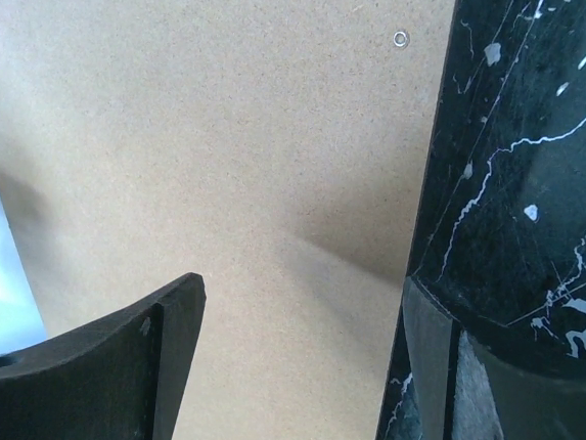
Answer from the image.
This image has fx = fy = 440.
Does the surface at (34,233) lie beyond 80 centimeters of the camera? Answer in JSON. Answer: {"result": false}
